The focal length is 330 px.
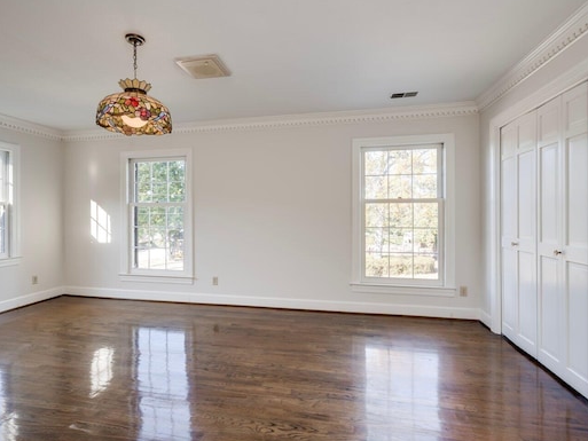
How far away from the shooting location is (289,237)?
4297mm

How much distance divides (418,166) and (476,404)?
8.69 ft

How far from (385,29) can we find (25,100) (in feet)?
12.4

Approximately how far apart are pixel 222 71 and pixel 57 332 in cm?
317

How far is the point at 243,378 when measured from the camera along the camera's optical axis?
8.21ft

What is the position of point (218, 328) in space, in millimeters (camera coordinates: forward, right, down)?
(3575, -835, 1173)

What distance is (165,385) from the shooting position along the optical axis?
2.38 m

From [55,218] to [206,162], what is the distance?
99.8 inches

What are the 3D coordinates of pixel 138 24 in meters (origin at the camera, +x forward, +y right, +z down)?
(2.10, -1.04, -1.31)

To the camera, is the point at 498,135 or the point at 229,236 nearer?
the point at 498,135

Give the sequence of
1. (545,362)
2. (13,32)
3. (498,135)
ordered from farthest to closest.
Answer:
(498,135)
(545,362)
(13,32)

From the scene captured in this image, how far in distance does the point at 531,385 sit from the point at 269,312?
2621 mm

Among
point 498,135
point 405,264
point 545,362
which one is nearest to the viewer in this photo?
point 545,362

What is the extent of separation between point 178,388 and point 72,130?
4279 mm

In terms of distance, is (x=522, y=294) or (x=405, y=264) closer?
(x=522, y=294)

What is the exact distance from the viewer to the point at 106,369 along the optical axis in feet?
8.48

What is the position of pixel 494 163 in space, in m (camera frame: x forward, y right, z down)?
(3.52, 2.05, -0.60)

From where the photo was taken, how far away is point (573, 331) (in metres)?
2.45

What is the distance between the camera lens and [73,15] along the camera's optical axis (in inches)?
77.3

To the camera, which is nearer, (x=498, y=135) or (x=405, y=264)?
(x=498, y=135)

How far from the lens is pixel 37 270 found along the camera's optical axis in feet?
14.7

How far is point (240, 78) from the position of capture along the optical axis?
3.02 meters

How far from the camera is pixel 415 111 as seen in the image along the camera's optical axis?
3963mm
